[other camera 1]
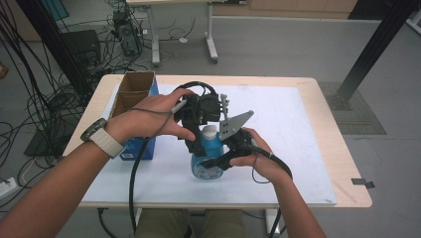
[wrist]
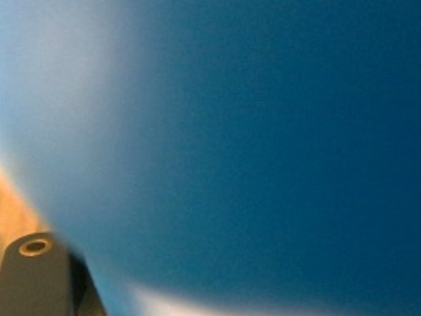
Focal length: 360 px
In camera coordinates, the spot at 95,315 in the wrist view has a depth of 76 mm.
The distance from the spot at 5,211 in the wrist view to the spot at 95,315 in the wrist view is 302 mm.
